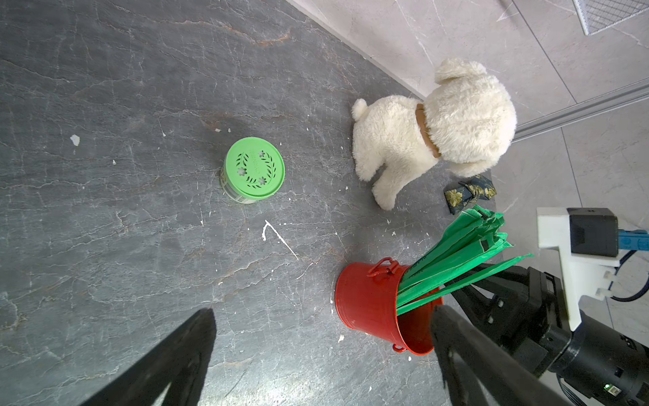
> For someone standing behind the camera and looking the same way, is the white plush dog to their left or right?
right
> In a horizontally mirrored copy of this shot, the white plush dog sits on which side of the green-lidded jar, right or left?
left
